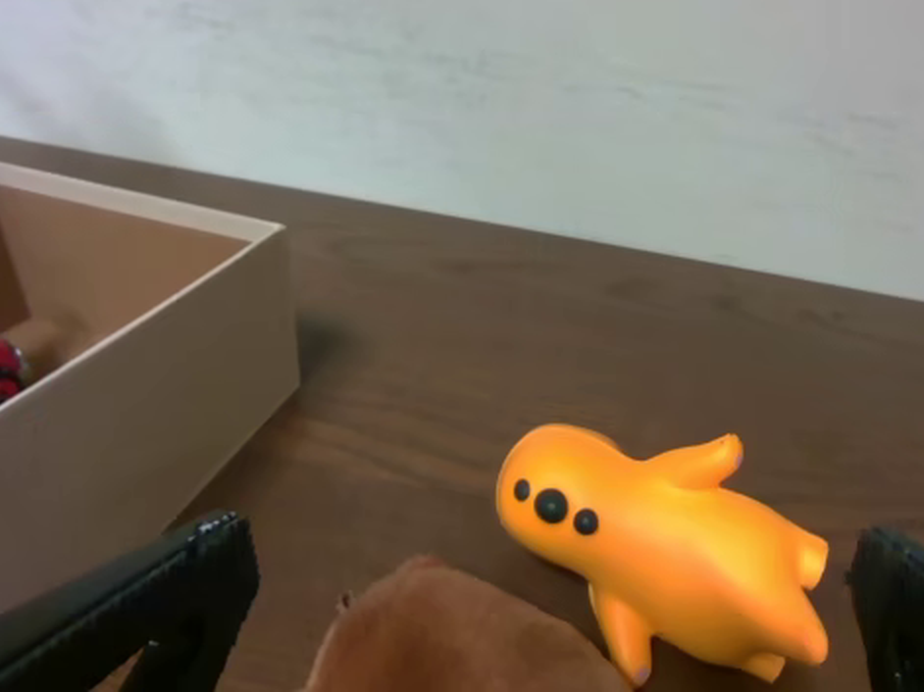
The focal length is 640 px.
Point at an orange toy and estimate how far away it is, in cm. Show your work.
Position in the image: (695, 561)
Edge pixels: (540, 555), (826, 555)
Size in the image = 826 − 540 = 286 px
Physical size ≈ 11.5 cm
Distance = focal length × physical size / size in the image = 640 × 11.5 / 286 = 25.7 cm
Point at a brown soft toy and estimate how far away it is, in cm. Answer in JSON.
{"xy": [432, 634], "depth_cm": 19.3}
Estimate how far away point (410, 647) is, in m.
0.191
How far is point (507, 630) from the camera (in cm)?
19.1
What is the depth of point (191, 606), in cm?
8.2
